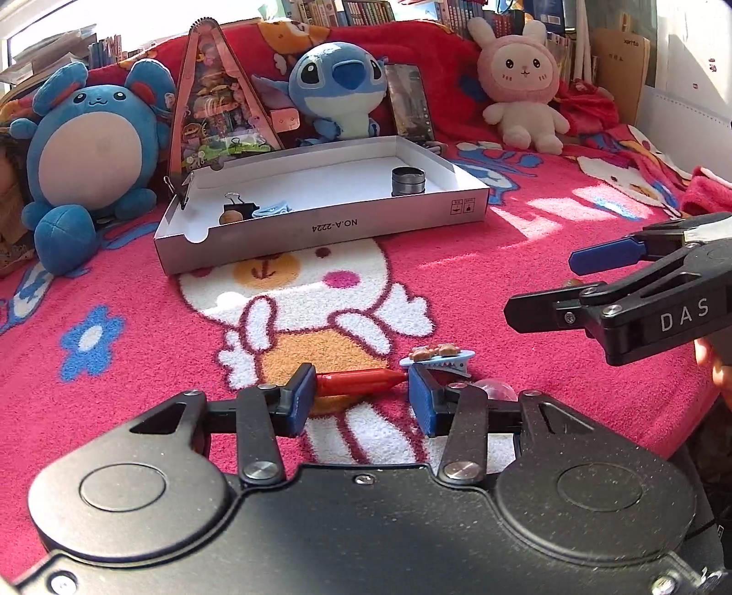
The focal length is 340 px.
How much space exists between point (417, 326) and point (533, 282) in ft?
0.351

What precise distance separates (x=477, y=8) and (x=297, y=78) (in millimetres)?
467

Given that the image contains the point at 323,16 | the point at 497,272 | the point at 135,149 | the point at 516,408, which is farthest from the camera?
the point at 323,16

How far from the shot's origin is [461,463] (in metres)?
0.062

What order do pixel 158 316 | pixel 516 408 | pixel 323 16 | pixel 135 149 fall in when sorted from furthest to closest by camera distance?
pixel 323 16, pixel 135 149, pixel 158 316, pixel 516 408

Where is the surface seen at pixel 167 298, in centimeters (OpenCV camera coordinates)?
(-15.0, 0.8, 23.0)

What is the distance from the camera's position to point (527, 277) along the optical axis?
0.243m

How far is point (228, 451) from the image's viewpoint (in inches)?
5.30

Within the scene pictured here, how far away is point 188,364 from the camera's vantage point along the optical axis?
0.179m

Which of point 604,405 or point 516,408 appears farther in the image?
point 604,405

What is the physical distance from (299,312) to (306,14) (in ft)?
1.900

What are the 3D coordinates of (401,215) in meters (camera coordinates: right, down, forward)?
(0.032, -0.061, 0.285)

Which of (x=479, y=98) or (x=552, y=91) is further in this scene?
(x=479, y=98)

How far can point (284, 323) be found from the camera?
0.206 m

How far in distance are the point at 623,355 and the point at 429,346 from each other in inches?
4.39

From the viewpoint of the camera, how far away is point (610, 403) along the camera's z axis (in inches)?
5.67

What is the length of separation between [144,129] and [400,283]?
0.379 meters

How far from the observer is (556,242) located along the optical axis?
0.281 meters

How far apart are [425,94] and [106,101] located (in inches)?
20.39

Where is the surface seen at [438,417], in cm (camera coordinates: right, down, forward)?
(2.3, 4.0, 9.8)

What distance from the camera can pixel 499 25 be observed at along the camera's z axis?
54.3 centimetres

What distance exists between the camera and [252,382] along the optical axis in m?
0.170

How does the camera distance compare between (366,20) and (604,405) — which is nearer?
(604,405)
